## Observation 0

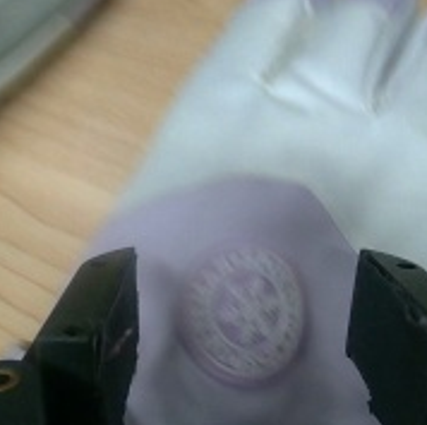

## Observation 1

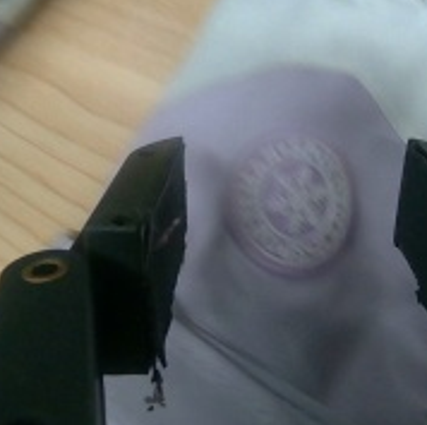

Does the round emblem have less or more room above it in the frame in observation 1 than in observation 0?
less

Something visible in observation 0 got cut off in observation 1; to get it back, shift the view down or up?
up

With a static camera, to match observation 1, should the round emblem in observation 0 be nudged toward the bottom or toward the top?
toward the top

